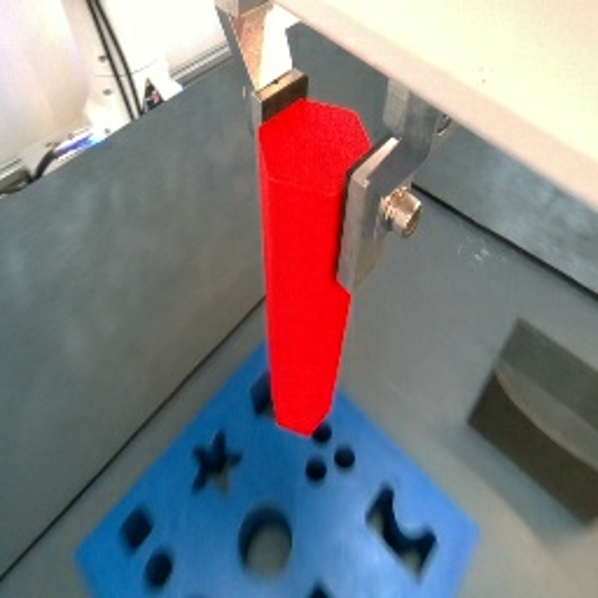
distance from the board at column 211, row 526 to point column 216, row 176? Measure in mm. 288 mm
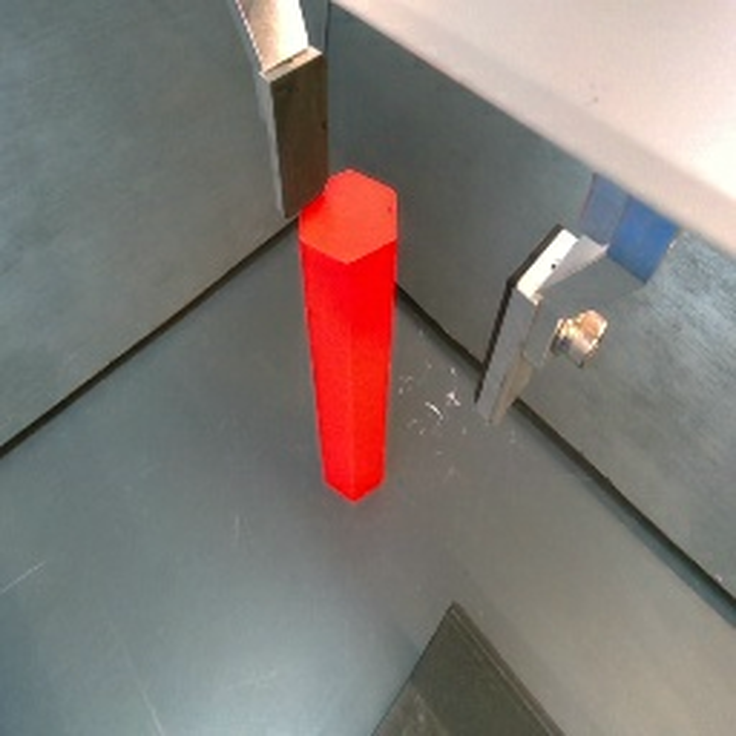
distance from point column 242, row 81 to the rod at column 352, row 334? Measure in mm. 253 mm
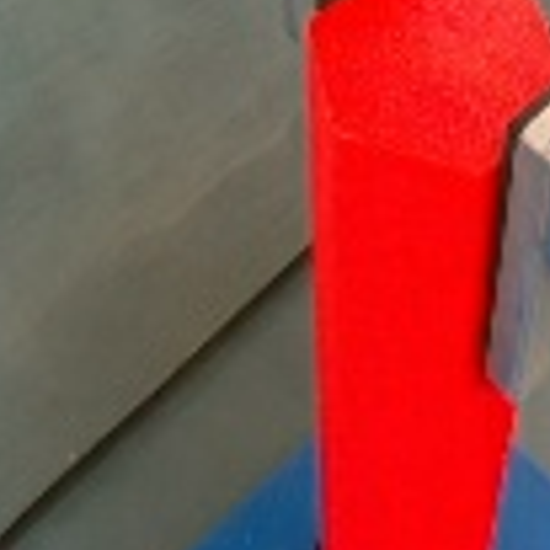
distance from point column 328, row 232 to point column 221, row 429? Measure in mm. 185 mm
